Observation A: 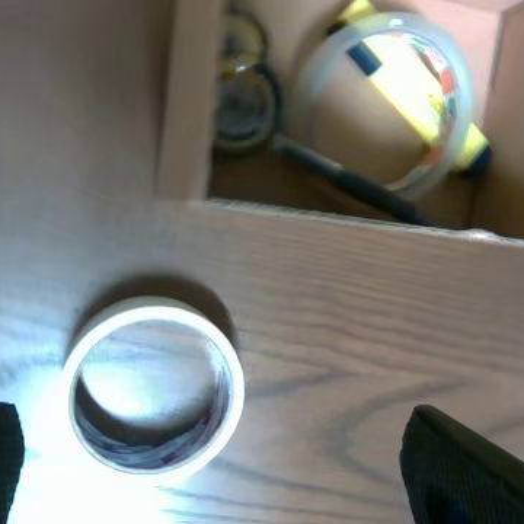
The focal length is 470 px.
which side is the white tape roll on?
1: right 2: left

2

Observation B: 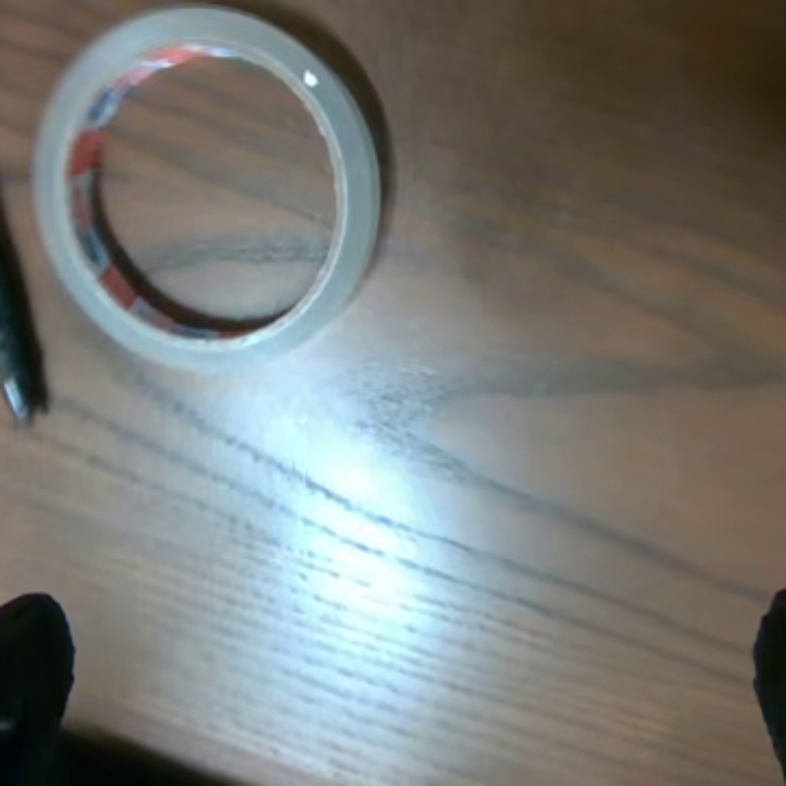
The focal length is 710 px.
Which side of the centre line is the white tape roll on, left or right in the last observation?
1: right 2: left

2

